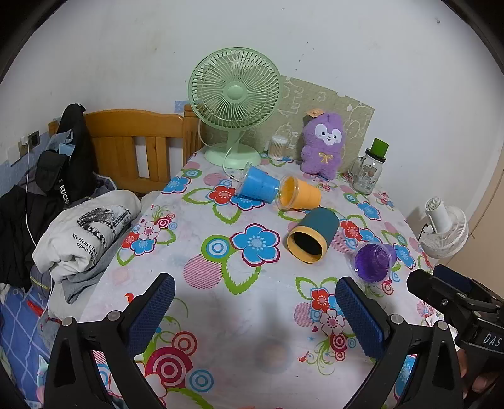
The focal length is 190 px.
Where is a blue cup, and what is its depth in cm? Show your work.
Position in the image: (256, 183)
Endpoints: (241, 178), (277, 192)
Apparent span = sqrt((277 - 241)^2 + (192 - 178)^2) = 39 px
Real span ≈ 7.9 cm
Depth = focal length * real span / apparent span = 190 * 7.9 / 39 = 38.5 cm
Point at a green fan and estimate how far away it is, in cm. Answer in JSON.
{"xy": [233, 87], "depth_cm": 34.6}
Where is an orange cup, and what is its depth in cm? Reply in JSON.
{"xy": [296, 193], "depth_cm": 37.1}
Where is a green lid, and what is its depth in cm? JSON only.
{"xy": [378, 148], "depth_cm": 47.3}
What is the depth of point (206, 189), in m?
0.43
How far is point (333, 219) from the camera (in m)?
0.34
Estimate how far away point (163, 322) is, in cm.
19.5
